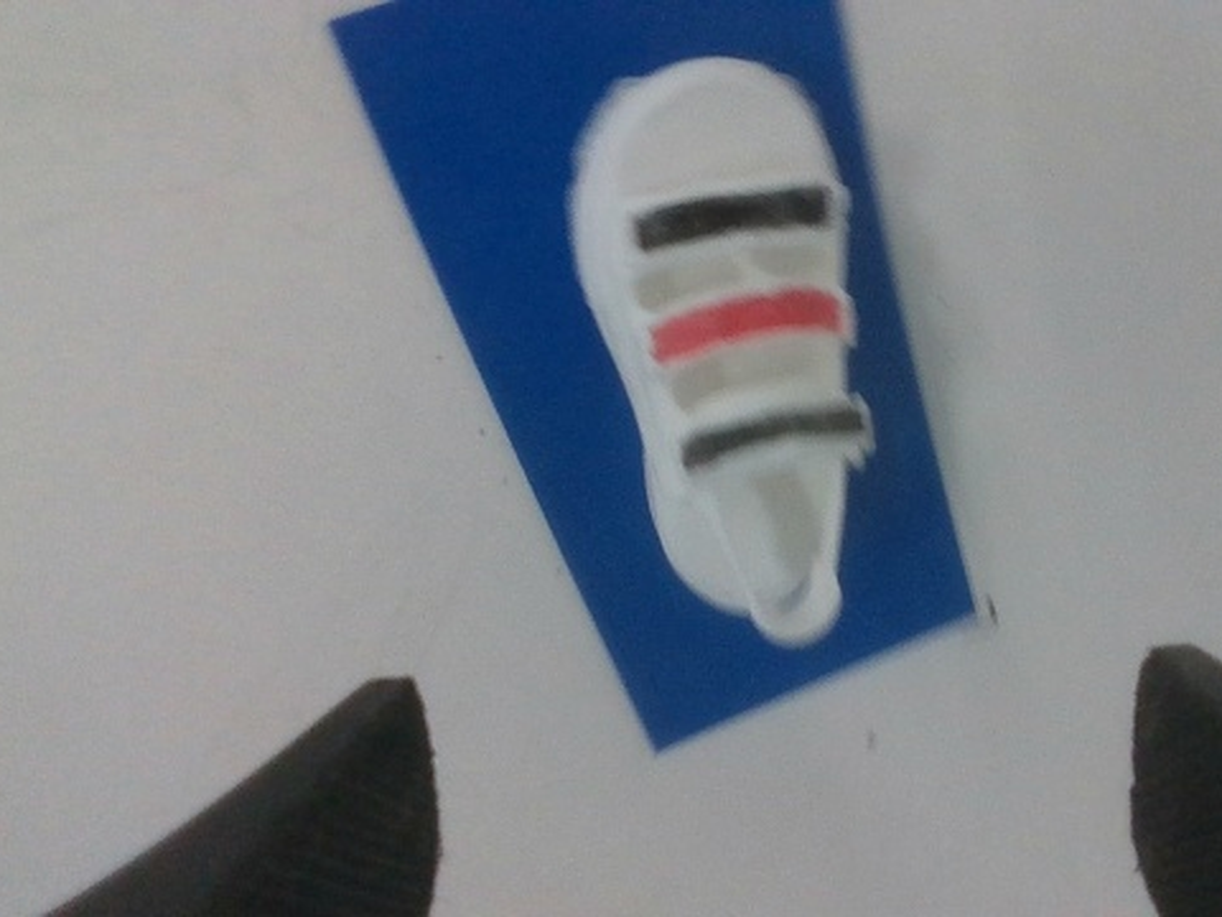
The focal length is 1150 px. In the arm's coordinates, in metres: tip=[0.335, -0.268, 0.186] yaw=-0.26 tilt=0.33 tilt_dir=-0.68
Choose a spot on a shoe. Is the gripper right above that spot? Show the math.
Shoe: at (729, 357)
Spot straight below the gripper: (557, 274)
Gap right in the picture ≈ 0.025 m
Gap up in the picture ≈ -0.005 m
Picture right, in the arm's axes = (cos(yaw), sin(yaw)) = (cos(-0.26), sin(-0.26)) = (0.966, -0.257)
Picture up, in the arm's axes = (-sin(yaw), cos(yaw)) = (0.257, 0.966)
Move = gap right * picture right + gap up * picture up = 0.025 * (0.966, -0.257) + (-0.005) * (0.257, 0.966) = (0.023, -0.011) m
Target = tip + move = (0.335, -0.268) + (0.023, -0.011) = (0.358, -0.279) m
Distance to move = sqrt(0.023^2 + (-0.011)^2) = 0.025 m
Lined up (within 0.02 m)? 0.025 >= 0.02, so no
